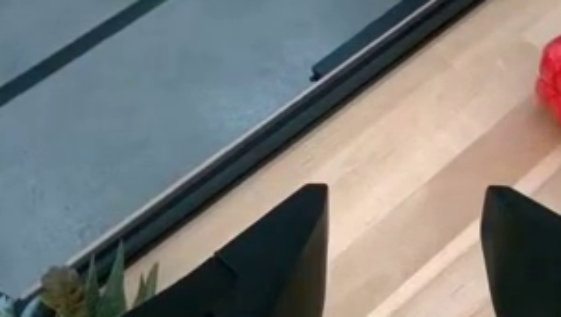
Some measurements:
The point at (110,125) vs the point at (124,240), which is nearer the lens? the point at (124,240)
What is the true 3D distance from the point at (130,106) to the point at (110,125) in meters? It's about 0.08 m.
closest to cam between the point at (10,15) and the point at (186,247)? The point at (186,247) is nearer the lens.
